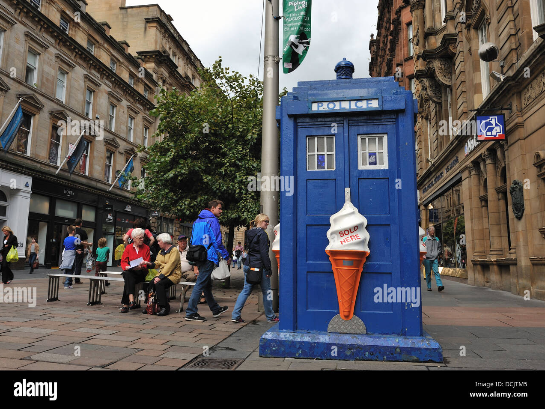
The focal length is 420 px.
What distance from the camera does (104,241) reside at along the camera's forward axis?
1296 cm

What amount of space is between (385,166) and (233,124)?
360 inches

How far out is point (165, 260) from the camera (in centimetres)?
755

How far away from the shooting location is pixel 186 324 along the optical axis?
629 centimetres

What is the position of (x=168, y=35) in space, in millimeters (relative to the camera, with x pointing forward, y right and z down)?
(37676, -9385, -15216)

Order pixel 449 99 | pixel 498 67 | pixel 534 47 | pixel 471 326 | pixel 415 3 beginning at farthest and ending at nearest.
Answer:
pixel 415 3
pixel 449 99
pixel 498 67
pixel 534 47
pixel 471 326

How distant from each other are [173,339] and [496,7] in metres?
12.9

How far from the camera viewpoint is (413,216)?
4249 mm

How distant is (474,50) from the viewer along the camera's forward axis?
14791 mm

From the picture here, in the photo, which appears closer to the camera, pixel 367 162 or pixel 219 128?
pixel 367 162

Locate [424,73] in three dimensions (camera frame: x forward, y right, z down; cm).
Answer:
(1977, 719, -618)

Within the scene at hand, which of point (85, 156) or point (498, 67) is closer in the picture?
point (498, 67)

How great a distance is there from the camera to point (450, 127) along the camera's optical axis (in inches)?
713

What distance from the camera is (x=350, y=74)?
4977 millimetres

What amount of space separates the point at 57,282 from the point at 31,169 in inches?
565

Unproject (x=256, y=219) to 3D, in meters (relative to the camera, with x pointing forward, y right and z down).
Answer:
(6.74, -0.26, 0.24)

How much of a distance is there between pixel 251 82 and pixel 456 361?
11561 millimetres

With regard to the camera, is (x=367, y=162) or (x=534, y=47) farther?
(x=534, y=47)

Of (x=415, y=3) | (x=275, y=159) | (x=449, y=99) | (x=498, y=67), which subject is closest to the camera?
(x=275, y=159)

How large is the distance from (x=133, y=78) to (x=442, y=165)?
2407 centimetres

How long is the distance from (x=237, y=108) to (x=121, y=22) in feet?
96.1

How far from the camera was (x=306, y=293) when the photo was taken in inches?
176

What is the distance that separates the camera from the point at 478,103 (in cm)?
1424
